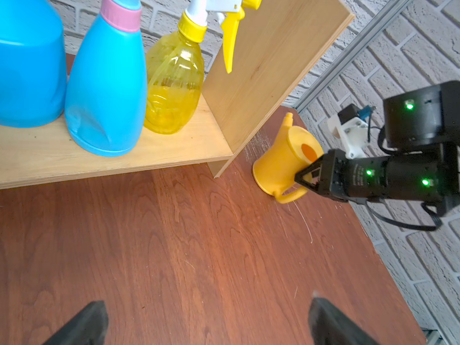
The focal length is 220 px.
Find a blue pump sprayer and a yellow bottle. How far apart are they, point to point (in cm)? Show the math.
Blue pump sprayer: at (106, 88), depth ≈ 20.1 cm
Yellow bottle: at (175, 60), depth ≈ 25.7 cm
Difference across the image ≈ 7.7 cm
Depth difference = 25.7 - 20.1 = 5.6 cm
Total distance = √(difference across the image² + depth difference²) = √(7.7² + 5.6²) = 9.5 cm
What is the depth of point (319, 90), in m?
0.751
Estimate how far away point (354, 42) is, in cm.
64.9
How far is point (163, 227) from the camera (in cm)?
34.3
